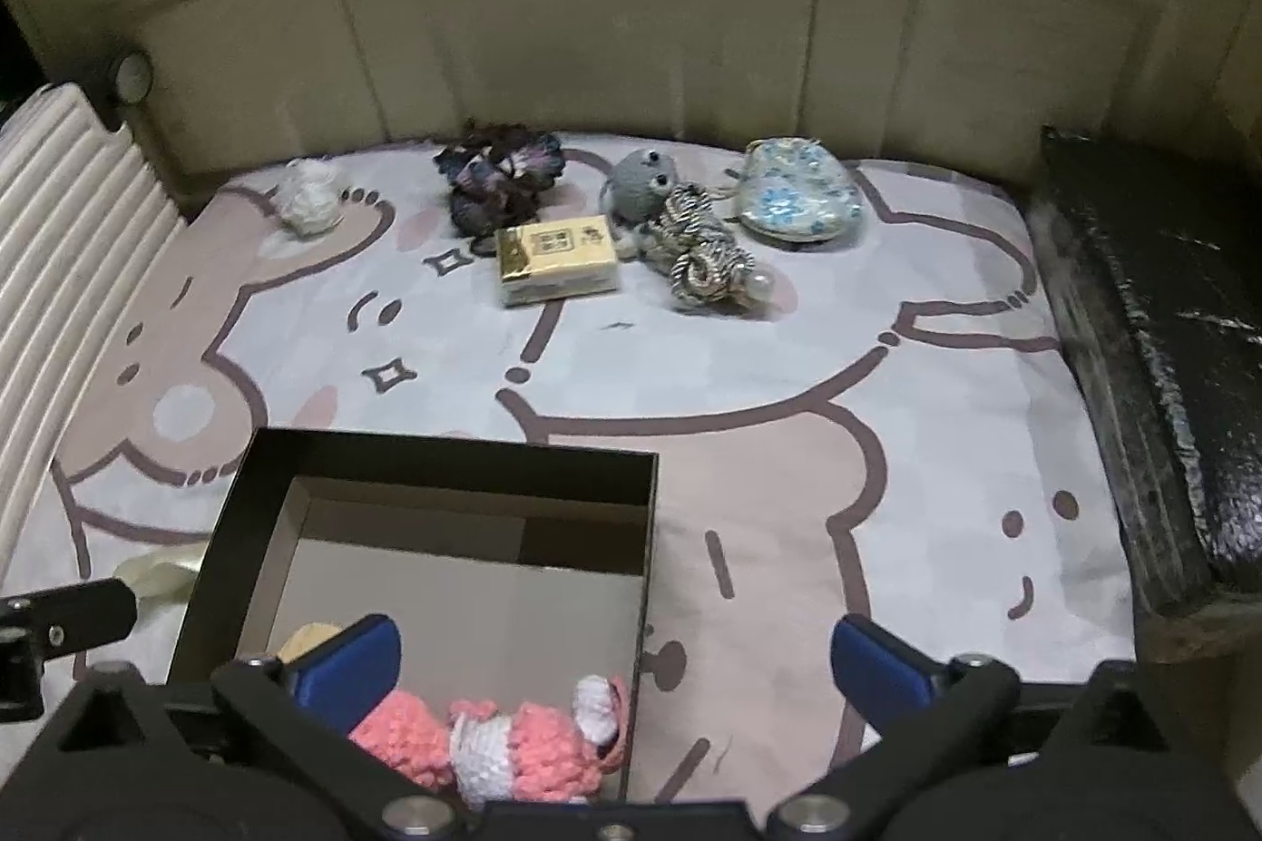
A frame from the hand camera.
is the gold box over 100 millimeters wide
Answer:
No.
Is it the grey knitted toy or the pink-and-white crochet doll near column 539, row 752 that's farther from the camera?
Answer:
The grey knitted toy is the farther one.
